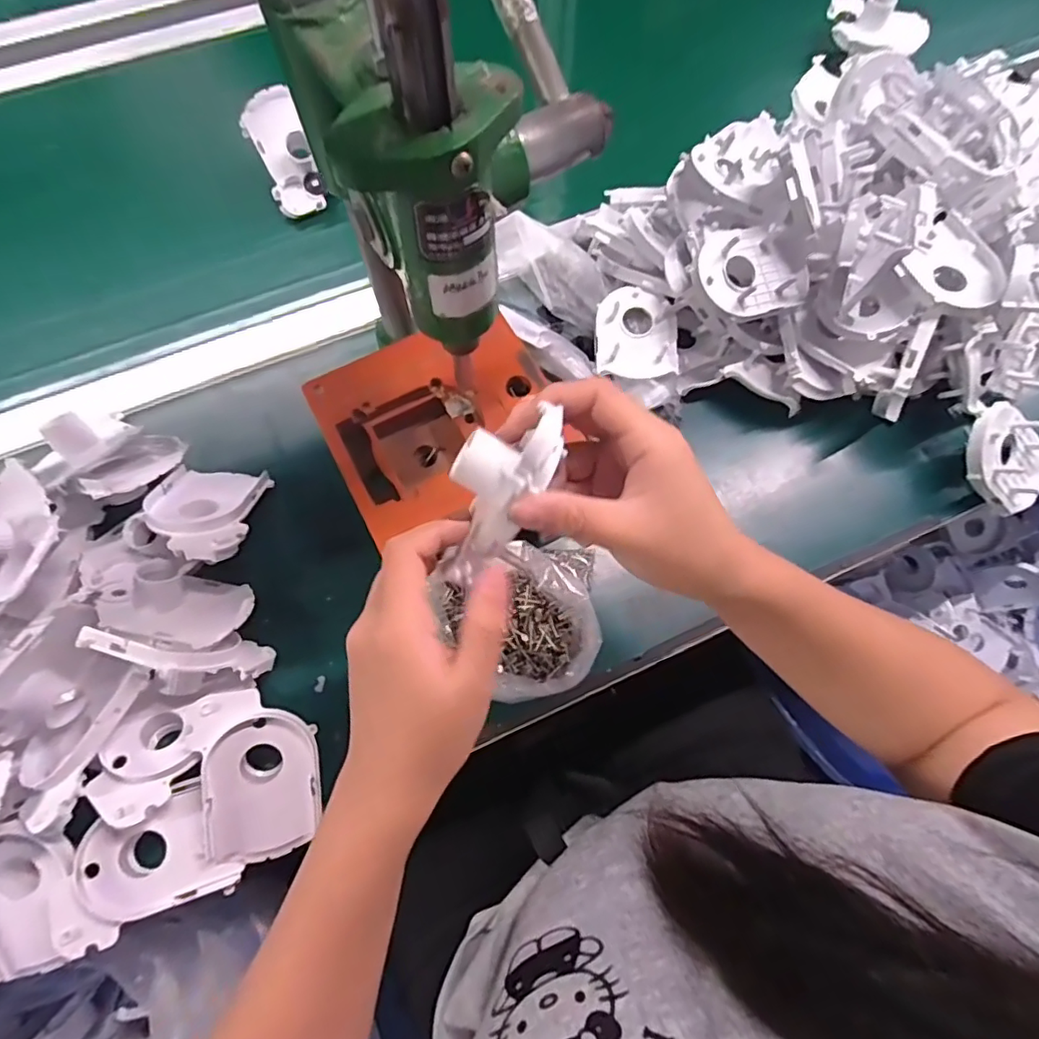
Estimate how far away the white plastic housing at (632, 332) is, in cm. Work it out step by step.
Endpoints: (635, 286), (635, 379)
Physical size ~ 7.5 cm
Size in the image = 379 - 286 = 93 px
Focal length ~ 570 px
Distance = focal length * physical size / size in the image = 570 * 7.5 / 93 = 46.0 cm
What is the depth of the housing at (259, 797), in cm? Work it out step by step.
Endpoints: (262, 708), (262, 861)
Physical size ~ 9.5 cm
Size in the image = 861 - 708 = 153 px
Distance = focal length * physical size / size in the image = 570 * 9.5 / 153 = 35.4 cm
